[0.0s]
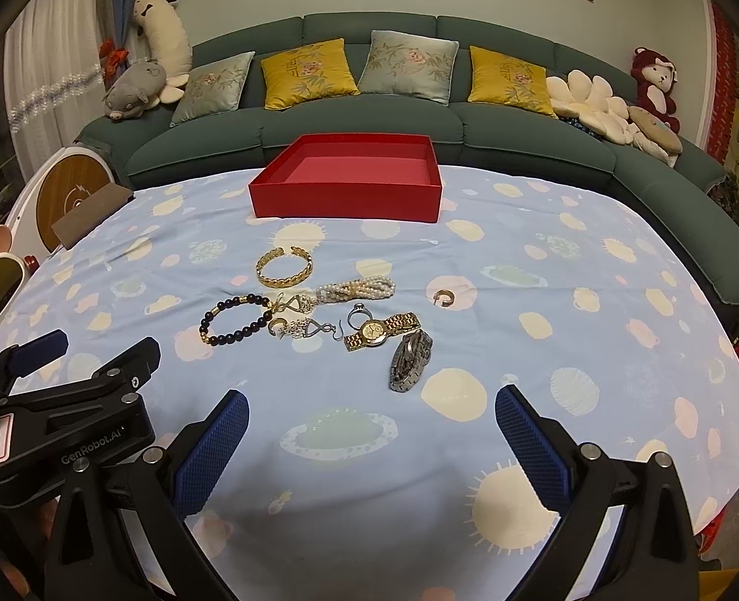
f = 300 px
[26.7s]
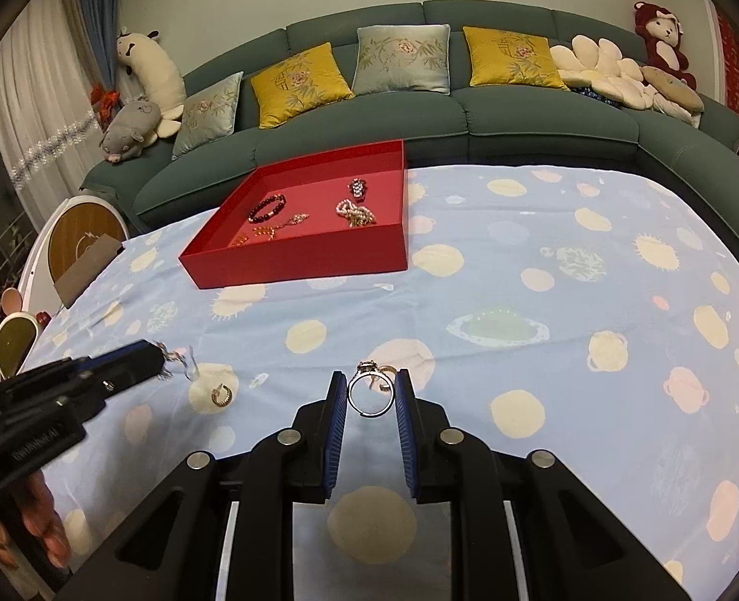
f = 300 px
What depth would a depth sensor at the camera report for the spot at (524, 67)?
approx. 822 mm

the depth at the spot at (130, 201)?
approx. 1030 mm

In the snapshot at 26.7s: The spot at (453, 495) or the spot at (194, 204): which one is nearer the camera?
the spot at (453, 495)

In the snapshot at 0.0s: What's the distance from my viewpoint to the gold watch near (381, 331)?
approx. 236 mm

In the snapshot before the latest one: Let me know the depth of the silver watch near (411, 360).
approx. 210 mm

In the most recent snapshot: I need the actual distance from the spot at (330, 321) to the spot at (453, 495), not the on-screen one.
approx. 186 mm

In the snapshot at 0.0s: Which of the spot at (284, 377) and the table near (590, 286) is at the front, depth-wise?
the spot at (284, 377)

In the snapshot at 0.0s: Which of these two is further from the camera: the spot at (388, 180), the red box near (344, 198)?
the spot at (388, 180)

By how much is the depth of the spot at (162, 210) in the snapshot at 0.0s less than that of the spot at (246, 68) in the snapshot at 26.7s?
733 mm

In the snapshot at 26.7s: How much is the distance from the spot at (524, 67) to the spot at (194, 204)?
approx. 1430 mm

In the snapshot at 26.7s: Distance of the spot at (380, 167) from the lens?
approx. 423 mm

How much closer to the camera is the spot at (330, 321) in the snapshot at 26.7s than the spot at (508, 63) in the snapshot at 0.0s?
749 mm

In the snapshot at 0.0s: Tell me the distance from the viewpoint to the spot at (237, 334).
approx. 236 mm

